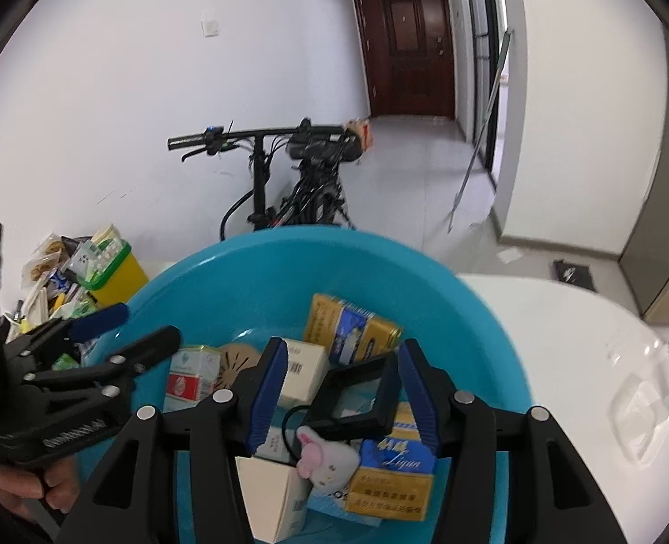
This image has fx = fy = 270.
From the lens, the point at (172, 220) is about 81 cm away.
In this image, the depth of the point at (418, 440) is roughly 15 cm.
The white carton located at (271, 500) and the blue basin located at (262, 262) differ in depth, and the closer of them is the white carton.
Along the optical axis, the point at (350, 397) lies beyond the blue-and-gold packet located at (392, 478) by 8 cm.
